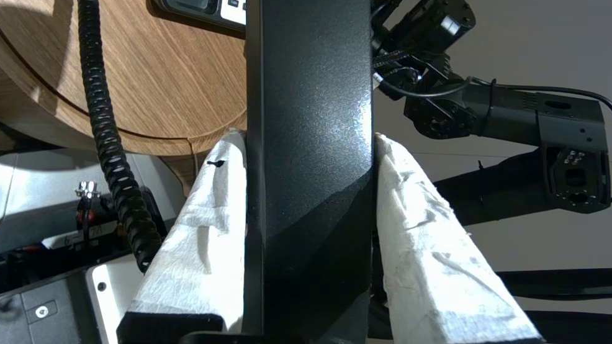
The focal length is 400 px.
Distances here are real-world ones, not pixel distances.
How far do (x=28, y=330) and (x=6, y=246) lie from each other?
21.0 cm

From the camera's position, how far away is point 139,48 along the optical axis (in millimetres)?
376

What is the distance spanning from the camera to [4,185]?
55.5cm

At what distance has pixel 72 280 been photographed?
17.72 inches

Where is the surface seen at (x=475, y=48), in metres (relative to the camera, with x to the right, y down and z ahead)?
(0.367, -0.267, 0.910)

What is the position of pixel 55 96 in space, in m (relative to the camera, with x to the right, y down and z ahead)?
(-0.199, -0.060, 0.309)

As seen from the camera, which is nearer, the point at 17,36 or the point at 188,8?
the point at 17,36

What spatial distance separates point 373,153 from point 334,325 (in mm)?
45

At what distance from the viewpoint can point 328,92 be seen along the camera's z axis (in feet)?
0.351

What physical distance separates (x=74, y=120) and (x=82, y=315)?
0.252 metres

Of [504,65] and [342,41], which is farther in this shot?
[504,65]

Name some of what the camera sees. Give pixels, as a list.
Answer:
- handset (306, 123)

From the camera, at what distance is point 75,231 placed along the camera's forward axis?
64.4 centimetres

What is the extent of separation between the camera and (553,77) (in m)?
0.826

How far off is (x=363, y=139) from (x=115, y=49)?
323 mm

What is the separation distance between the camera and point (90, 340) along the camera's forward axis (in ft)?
1.486

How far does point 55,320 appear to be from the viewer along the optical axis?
0.431 meters

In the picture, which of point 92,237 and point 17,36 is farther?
point 92,237
